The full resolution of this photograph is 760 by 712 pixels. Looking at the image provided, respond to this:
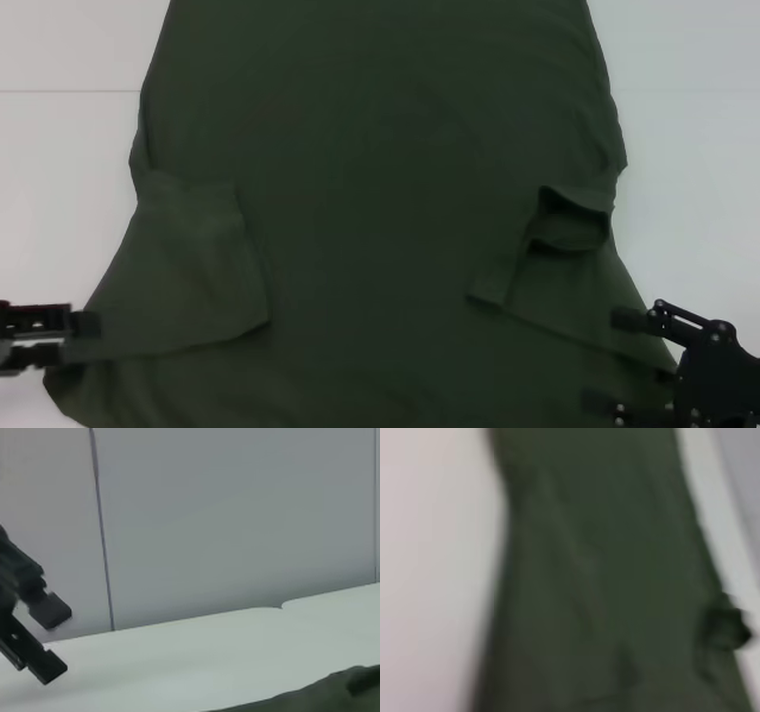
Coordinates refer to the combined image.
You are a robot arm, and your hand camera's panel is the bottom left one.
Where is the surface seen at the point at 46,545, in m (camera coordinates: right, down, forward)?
(-0.159, -0.026, 0.883)

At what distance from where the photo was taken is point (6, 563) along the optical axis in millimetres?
567

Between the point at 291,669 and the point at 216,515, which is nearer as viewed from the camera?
the point at 291,669

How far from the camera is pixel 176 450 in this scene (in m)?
0.93

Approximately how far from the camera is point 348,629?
829 mm

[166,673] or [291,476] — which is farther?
[291,476]

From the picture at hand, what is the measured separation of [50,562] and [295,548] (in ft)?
1.06

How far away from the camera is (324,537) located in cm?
103.4

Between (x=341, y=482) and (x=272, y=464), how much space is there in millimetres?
110

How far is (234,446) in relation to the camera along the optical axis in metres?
0.95

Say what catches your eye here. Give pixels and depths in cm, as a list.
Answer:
- pale wall (230, 464): 95.8 cm

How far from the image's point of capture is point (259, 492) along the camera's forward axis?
98.1 cm

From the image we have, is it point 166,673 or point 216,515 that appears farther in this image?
point 216,515

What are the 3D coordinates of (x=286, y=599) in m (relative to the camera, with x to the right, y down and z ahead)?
(0.128, 0.039, 1.024)

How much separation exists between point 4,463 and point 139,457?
0.15m

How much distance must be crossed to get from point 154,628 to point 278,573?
0.20 meters

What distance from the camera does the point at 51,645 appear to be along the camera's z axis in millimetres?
866

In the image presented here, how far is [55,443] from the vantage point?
0.87 meters
